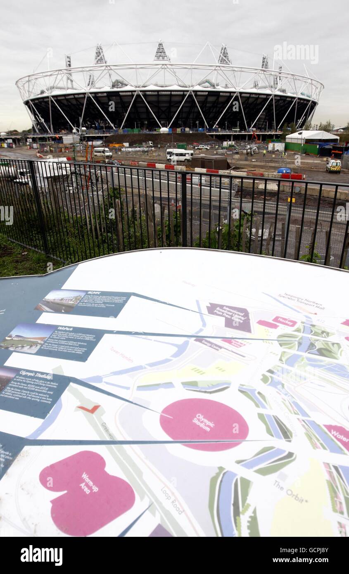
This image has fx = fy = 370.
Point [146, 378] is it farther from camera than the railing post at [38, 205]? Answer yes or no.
No
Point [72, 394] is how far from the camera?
The camera depth at point [72, 394] is 5.3 ft.
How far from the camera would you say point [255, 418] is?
Point [255, 418] has a depth from the camera of 5.0 ft.
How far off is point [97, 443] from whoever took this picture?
From the lens, point [97, 443] is about 4.8 ft away.
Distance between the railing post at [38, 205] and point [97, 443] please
The distance separating the railing post at [38, 205] and point [97, 443] is roughly 13.1 ft.
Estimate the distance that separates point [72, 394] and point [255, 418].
The actual distance between point [72, 394] and point [255, 418] is close to 2.6 ft.
